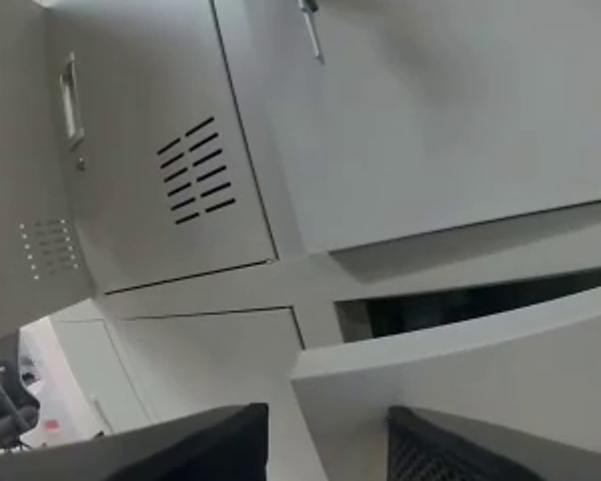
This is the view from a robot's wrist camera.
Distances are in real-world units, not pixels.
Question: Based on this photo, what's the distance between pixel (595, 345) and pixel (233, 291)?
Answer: 21.2 cm.

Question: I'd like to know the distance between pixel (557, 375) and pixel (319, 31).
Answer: 18.5 cm.

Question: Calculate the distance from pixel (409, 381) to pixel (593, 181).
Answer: 11.4 cm.

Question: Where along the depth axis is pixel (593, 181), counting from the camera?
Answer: 9.3 cm.

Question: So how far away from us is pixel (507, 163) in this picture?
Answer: 10.9 cm.

